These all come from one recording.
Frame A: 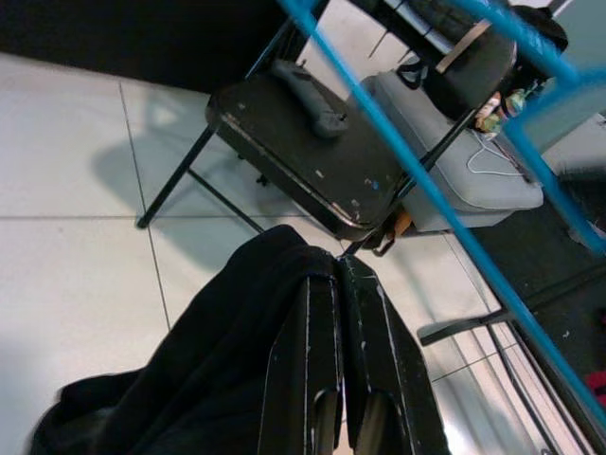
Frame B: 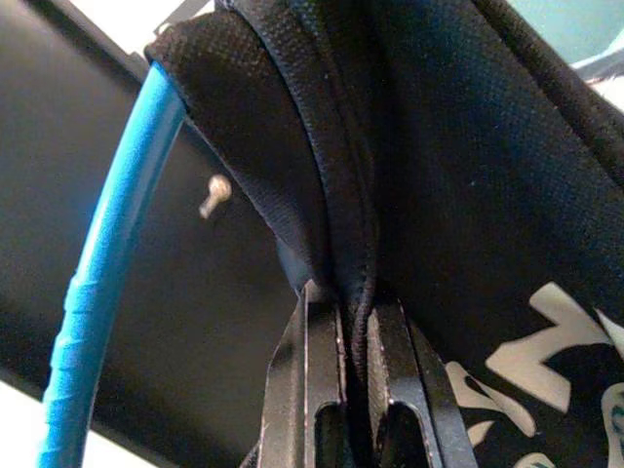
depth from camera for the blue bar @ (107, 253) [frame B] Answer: 0.060 m.
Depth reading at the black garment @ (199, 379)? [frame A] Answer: 0.116 m.
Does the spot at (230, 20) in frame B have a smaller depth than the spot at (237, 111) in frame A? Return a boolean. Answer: True
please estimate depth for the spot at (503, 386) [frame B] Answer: 0.108 m.
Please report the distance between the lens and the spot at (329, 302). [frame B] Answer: 0.078 m.
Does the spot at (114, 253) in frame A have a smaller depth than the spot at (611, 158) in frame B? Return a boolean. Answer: False
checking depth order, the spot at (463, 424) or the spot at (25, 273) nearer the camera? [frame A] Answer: The spot at (25, 273).
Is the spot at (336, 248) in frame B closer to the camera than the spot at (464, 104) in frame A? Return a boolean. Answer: True
